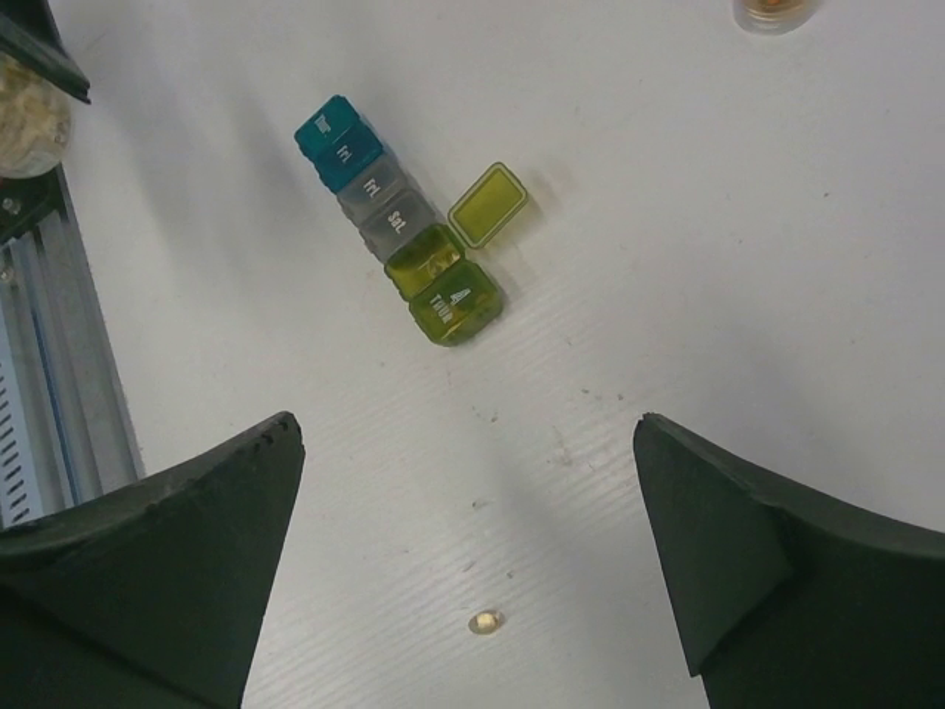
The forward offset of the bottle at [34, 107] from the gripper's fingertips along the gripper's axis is 12.1 centimeters.
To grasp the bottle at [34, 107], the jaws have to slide left.
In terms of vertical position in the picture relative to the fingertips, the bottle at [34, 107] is further up.
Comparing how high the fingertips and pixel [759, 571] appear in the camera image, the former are higher.
